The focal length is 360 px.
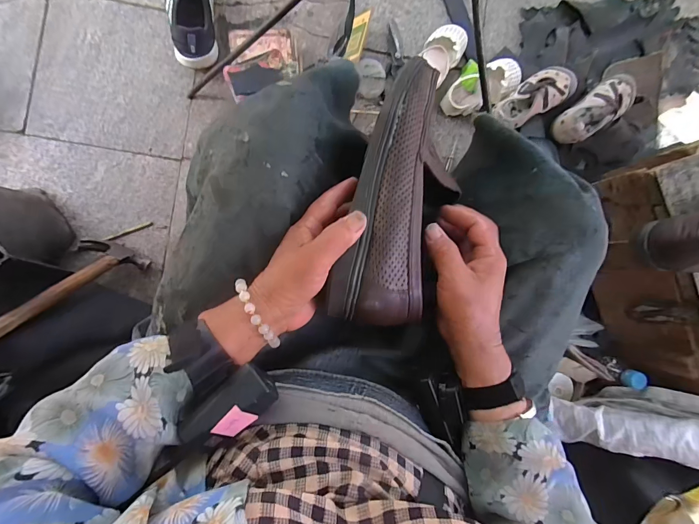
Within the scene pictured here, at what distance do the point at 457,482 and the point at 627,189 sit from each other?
1.899 ft

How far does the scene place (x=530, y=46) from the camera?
2.550ft

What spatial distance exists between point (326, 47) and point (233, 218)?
621 mm

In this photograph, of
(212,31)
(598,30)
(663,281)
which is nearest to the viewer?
(663,281)

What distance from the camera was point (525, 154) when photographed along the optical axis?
0.375 metres

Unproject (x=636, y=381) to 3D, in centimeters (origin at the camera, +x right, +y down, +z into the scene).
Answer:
(51.4, 21.5, 63.9)

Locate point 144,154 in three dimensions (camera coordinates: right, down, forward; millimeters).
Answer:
(-416, -219, 723)

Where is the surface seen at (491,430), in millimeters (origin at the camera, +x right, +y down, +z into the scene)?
(120, 142, 300)

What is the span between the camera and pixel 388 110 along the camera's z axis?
317 millimetres

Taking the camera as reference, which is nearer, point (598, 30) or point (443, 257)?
point (443, 257)

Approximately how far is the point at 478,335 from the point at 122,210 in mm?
721

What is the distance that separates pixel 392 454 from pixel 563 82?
0.777 m

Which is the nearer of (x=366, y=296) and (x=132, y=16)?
(x=366, y=296)

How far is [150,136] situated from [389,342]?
0.663 metres

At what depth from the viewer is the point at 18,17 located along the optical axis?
691mm

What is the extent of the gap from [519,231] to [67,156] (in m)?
0.834

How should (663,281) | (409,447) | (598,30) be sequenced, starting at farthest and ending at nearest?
(598,30) → (663,281) → (409,447)

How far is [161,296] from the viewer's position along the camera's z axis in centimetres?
32.7

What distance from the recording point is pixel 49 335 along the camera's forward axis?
1.823 feet

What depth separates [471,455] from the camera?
0.316 m

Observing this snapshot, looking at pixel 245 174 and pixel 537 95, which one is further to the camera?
pixel 537 95

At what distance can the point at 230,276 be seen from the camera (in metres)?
0.306

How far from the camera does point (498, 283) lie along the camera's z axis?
31.2 cm
